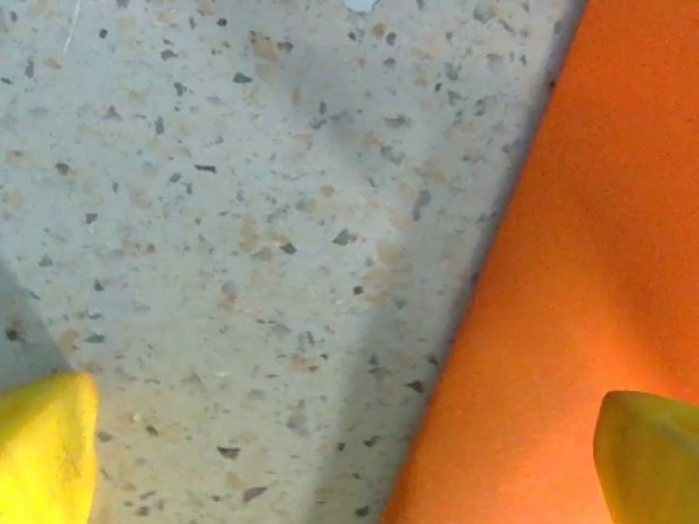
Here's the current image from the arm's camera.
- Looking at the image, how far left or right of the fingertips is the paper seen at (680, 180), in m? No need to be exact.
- right 0.06 m
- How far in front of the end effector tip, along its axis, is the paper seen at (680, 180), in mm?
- 31 mm
